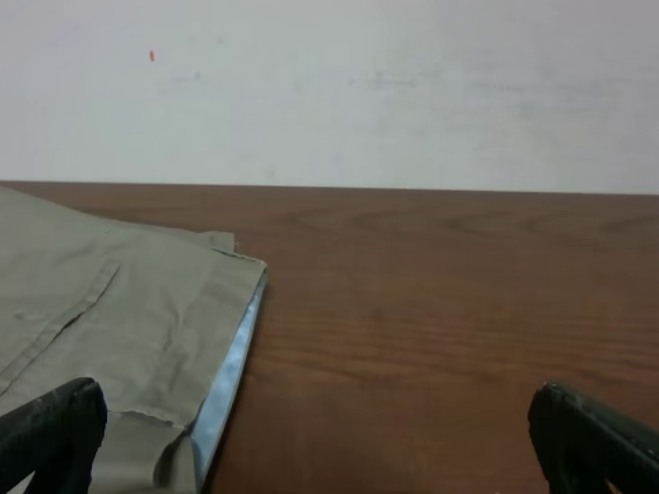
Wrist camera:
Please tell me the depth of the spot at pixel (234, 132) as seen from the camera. 572 mm
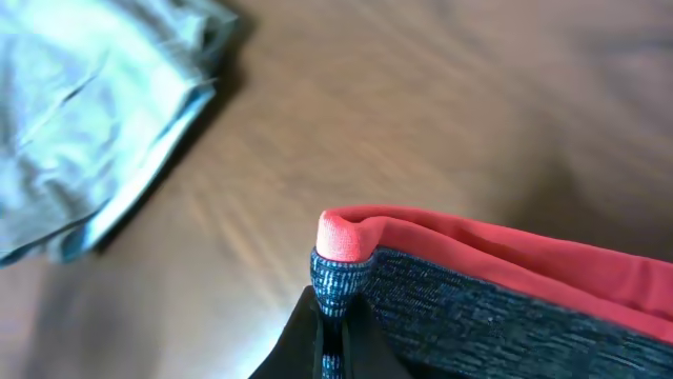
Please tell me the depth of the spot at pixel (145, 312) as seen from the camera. 264 mm
